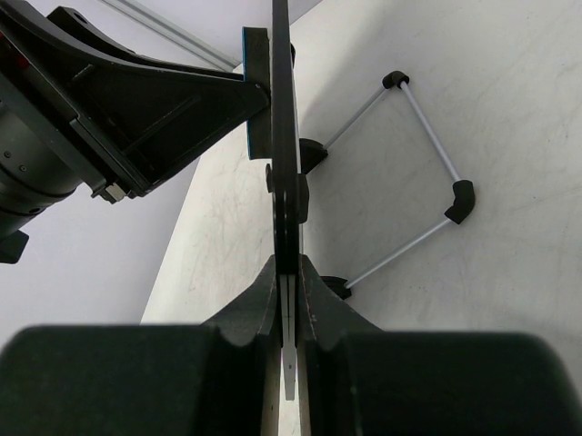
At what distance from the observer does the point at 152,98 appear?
0.179m

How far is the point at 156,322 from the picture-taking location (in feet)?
2.129

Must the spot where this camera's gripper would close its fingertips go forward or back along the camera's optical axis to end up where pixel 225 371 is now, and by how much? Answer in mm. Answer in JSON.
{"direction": "back", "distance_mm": 109}

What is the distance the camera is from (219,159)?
65.2cm

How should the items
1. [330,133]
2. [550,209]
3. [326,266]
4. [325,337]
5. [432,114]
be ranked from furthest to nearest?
[330,133], [326,266], [432,114], [550,209], [325,337]

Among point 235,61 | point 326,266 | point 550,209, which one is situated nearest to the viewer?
point 550,209

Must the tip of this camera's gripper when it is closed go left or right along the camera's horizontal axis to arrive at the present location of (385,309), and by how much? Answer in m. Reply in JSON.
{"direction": "right", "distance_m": 0.064}

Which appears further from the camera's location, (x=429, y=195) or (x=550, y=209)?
(x=429, y=195)

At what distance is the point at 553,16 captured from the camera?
210mm

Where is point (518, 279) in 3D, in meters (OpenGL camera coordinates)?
(0.114, -0.028, -0.176)

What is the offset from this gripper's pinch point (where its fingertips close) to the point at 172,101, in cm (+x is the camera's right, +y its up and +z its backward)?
(-6.0, 8.1, -3.3)

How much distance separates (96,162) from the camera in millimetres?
182

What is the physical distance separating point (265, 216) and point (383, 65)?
0.206 m

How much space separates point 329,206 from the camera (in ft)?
1.072

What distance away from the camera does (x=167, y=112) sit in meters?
0.184

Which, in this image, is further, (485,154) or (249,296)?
(485,154)

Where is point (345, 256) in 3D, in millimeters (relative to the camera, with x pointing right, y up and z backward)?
(43, -27, -287)

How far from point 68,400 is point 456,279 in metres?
0.208

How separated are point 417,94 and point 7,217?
29.4 cm

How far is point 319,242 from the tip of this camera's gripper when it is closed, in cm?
17.2

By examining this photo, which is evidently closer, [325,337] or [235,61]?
[325,337]

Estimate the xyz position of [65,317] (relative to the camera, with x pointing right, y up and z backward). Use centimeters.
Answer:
(-47.9, -20.1, -74.5)

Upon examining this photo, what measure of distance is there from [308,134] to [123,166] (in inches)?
10.05

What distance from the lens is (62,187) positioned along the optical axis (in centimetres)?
20.3

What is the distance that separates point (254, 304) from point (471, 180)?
18.0 centimetres

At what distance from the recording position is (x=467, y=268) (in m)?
0.199

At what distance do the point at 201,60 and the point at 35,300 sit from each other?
62.5cm
